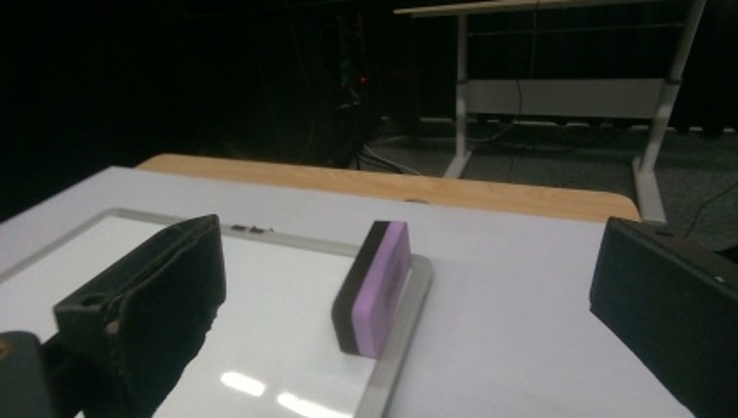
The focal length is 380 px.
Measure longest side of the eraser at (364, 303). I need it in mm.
107 mm
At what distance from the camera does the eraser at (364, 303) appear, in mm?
253 mm
